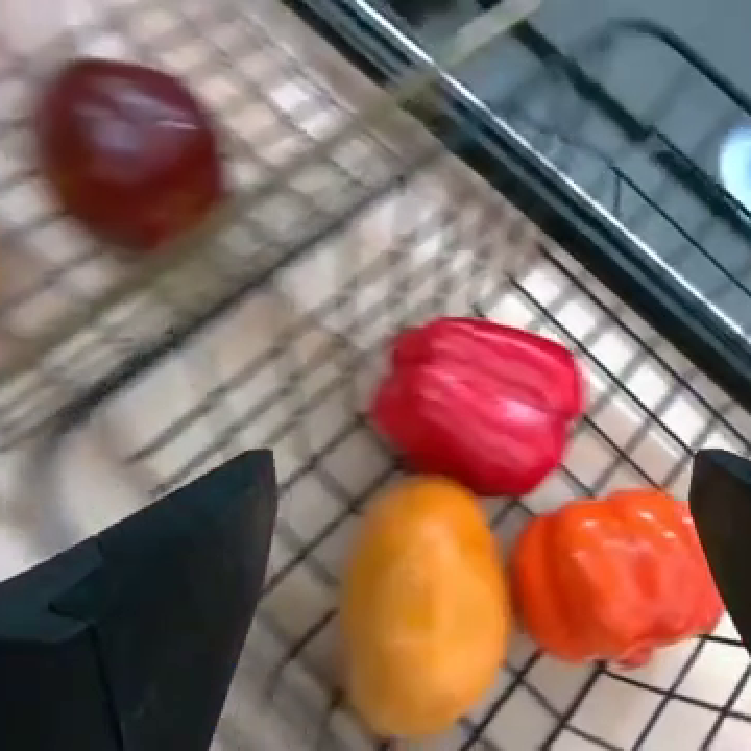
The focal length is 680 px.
Query: alignment move for the orange-red tomato at column 614, row 583? Round it.
Result: 5cm right / 9cm down
Query: would 9cm of forward travel leave the gripper short of the red pepper at column 478, row 397
Result: Yep
Query: Along the approach vector, what's the offset from the TCP to the orange-red tomato at column 614, row 583? Round it.
Result: 10cm
